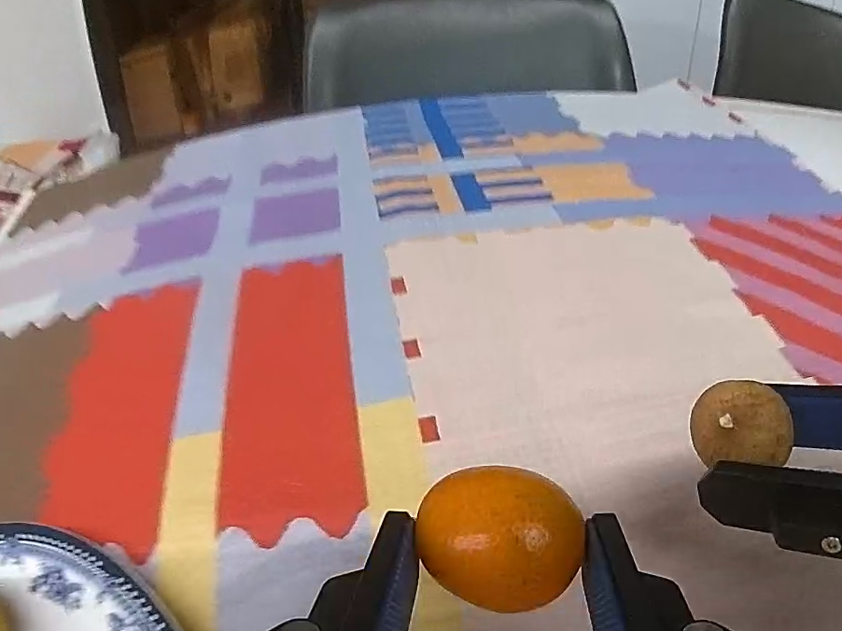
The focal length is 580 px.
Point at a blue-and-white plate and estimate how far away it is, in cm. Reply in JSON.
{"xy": [77, 610], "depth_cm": 15.7}
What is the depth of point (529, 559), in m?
0.111
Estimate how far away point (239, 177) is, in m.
0.403
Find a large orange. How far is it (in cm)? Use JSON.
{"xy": [498, 534], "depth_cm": 11.1}
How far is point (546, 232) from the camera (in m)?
0.349
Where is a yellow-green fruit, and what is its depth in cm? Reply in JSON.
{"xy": [741, 420], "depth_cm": 14.0}
